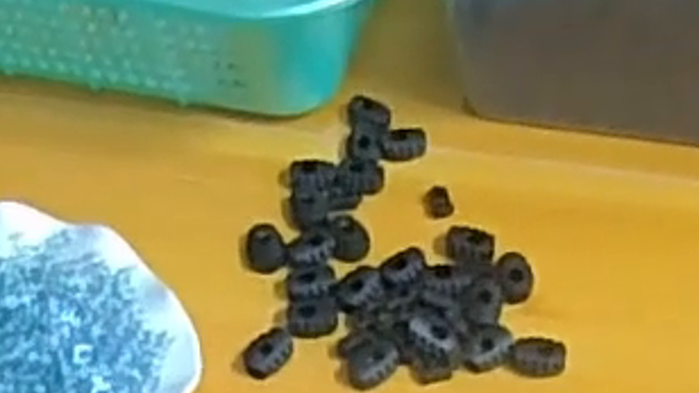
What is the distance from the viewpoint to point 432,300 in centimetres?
54.5

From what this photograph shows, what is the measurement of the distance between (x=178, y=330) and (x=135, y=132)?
142 millimetres

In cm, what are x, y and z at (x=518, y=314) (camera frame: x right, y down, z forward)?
(7.2, 5.0, 54.3)

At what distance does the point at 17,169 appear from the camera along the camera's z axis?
0.614 metres

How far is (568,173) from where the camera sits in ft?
1.945

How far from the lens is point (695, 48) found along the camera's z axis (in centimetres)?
56.5

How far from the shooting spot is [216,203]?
59.1 cm

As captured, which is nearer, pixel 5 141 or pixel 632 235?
pixel 632 235

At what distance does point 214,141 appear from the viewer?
62.2 centimetres

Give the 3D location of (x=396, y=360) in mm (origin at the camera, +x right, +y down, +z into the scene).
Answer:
(19, 67, 530)

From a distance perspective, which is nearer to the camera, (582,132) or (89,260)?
(89,260)

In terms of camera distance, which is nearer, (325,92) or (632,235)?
(632,235)

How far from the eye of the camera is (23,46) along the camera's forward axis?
0.621m

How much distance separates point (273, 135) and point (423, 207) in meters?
0.087

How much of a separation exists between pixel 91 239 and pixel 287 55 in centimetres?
12.3

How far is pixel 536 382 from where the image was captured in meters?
0.523

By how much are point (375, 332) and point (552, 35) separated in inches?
6.27

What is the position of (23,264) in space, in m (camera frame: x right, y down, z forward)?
(-0.136, 0.029, 0.545)

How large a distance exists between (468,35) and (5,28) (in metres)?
0.215

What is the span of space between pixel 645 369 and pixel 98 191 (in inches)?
10.24

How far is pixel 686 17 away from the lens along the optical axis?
0.550 meters
